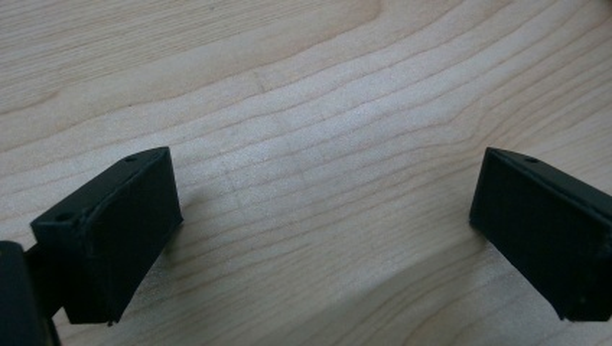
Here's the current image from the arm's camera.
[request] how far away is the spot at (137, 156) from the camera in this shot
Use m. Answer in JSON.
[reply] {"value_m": 0.083}
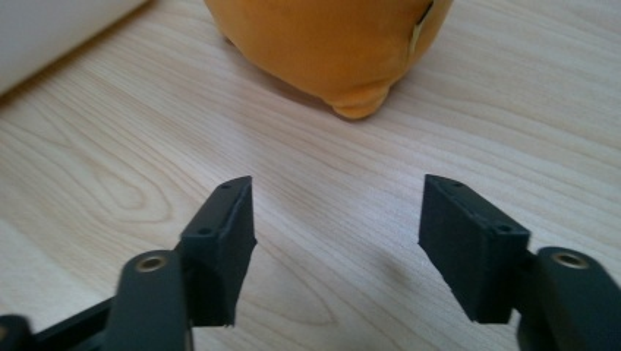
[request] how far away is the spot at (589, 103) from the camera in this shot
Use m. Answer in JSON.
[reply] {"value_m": 0.163}
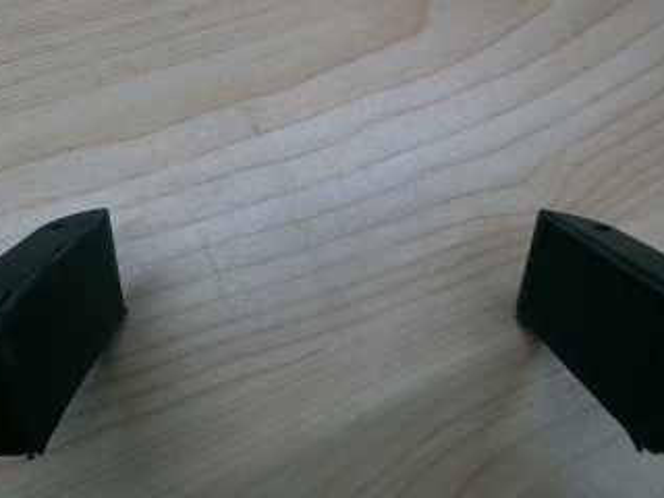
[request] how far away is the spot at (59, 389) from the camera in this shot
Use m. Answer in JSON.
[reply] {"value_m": 0.069}
